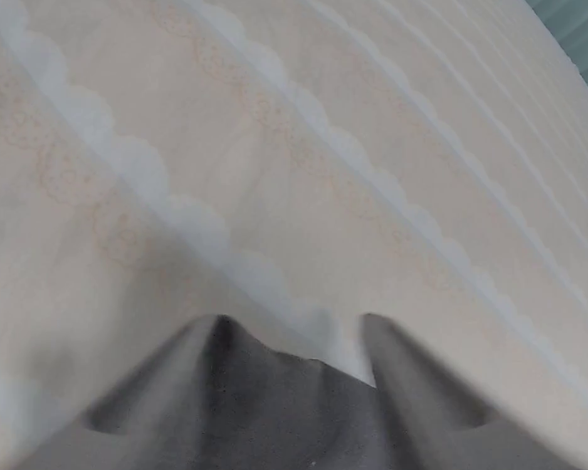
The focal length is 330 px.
Measured from the camera, the surface at (x=507, y=229) is 21 centimeters away.
As the crow flies, the surface at (x=578, y=27) to the surface at (x=268, y=129) is 158 centimeters.
Straight-line distance, the surface at (x=496, y=147) to the surface at (x=234, y=282): 23 centimeters.
Between the surface at (x=578, y=27) and the surface at (x=138, y=0), the one closer to the camera is the surface at (x=138, y=0).
The surface at (x=138, y=0) and the surface at (x=6, y=2) sit about 6 centimeters from each other.
